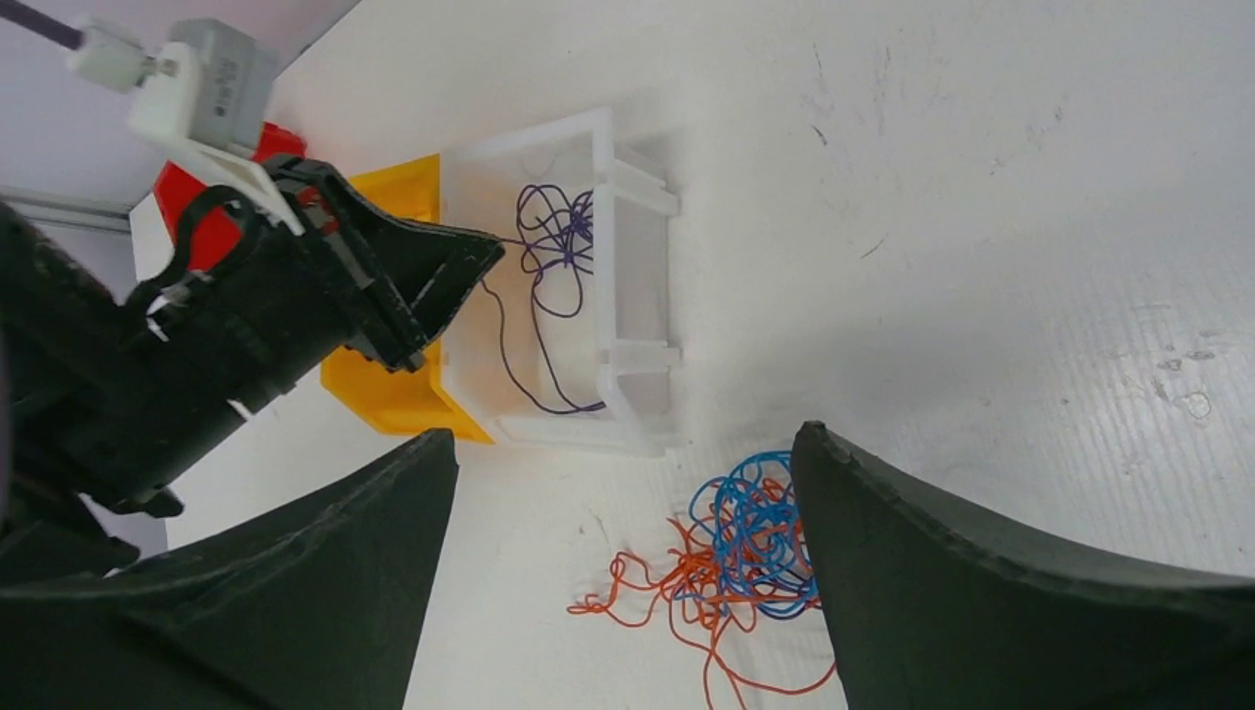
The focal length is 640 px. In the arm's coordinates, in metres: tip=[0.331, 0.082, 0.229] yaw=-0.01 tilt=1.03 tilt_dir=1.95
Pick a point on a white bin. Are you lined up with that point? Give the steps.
White bin: at (611, 348)
Going straight down, the gripper lands at: (849, 407)
Gap right in the picture ≈ -0.101 m
Gap up in the picture ≈ 0.031 m
Picture right, in the arm's axes = (cos(yaw), sin(yaw)) = (cos(-0.01), sin(-0.01)) = (1.000, -0.010)
Picture up, in the arm's axes = (-sin(yaw), cos(yaw)) = (0.010, 1.000)
Move = gap right × picture right + gap up × picture up = -0.101 × (1.000, -0.010) + 0.031 × (0.010, 1.000) = (-0.101, 0.032) m
Goal = tip + move = (0.331, 0.082) + (-0.101, 0.032) = (0.230, 0.114) m
Distance to move = √((-0.101)² + 0.032²) = 0.106 m
Lined up (within 0.02 m)? 0.106 ≥ 0.02, so no
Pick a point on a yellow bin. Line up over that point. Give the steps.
Yellow bin: at (403, 403)
Going straight down, the gripper lands at: (849, 407)
Gap right in the picture ≈ -0.302 m
Gap up in the picture ≈ 0.000 m
Picture right, in the arm's axes = (cos(yaw), sin(yaw)) = (cos(-0.01), sin(-0.01)) = (1.000, -0.010)
Picture up, in the arm's axes = (-sin(yaw), cos(yaw)) = (0.010, 1.000)
Move = gap right × picture right + gap up × picture up = -0.302 × (1.000, -0.010) + 0.000 × (0.010, 1.000) = (-0.302, 0.003) m
Goal = tip + move = (0.331, 0.082) + (-0.302, 0.003) = (0.029, 0.085) m
Distance to move = √((-0.302)² + 0.003²) = 0.302 m
Lined up before moving (within 0.02 m)? 0.302 ≥ 0.02, so no
